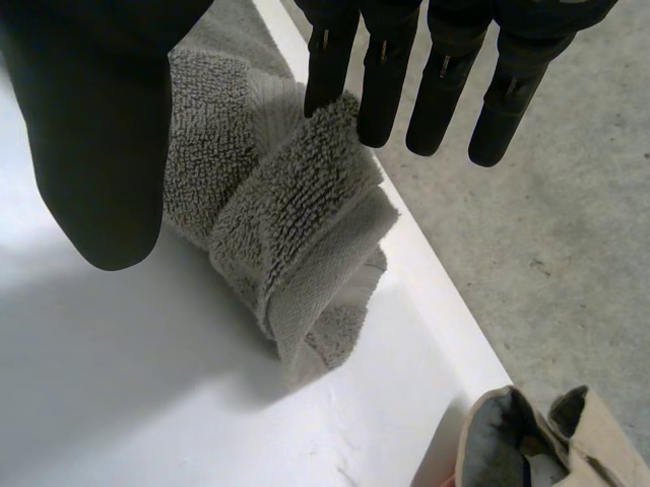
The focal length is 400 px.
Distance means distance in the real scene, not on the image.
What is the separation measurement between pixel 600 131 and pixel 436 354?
31.0 cm

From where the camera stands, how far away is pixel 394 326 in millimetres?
333

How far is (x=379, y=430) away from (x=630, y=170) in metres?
0.400

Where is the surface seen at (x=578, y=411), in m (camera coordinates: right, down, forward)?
(0.166, 0.111, 0.256)

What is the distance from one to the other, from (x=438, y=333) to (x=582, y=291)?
0.214 metres

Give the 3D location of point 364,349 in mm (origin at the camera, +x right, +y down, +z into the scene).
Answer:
(30, 77, 281)

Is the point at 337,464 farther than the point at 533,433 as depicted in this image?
No

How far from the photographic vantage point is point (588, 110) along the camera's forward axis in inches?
17.22

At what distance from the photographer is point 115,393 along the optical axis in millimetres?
148

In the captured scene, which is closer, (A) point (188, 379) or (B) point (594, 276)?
(A) point (188, 379)

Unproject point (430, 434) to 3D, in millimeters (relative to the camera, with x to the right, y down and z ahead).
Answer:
(79, 142, 290)

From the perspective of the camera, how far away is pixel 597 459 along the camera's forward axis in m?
0.194

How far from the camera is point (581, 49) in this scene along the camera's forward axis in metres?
0.431

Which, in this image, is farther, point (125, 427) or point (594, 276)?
point (594, 276)

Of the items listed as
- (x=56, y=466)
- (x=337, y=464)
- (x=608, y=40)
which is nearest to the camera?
(x=56, y=466)

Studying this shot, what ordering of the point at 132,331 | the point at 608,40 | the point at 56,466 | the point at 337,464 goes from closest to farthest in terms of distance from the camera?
the point at 56,466, the point at 132,331, the point at 337,464, the point at 608,40

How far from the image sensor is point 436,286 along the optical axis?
18.31 inches

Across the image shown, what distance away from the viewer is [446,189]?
0.529 m

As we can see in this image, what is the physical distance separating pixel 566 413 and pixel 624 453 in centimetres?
4.0

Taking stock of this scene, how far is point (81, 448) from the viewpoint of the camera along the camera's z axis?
13.1 cm

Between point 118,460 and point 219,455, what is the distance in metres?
0.041

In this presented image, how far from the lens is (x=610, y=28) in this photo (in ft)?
1.361

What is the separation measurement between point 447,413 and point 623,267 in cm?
29.2
